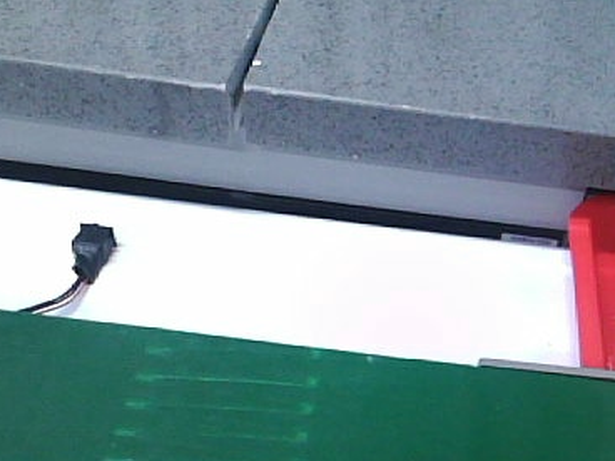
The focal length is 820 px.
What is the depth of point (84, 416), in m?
0.353
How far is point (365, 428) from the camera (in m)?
0.360
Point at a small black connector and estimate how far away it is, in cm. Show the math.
Position in the image: (94, 244)
Edge pixels: (77, 273), (103, 226)
Span in pixels = √((103 − 77)² + (273 − 226)²) = 54 px
Physical span ≈ 3.5 cm
Depth = focal length × physical span / span in pixels = 820 × 3.5 / 54 = 53.1 cm
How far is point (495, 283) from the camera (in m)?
0.529
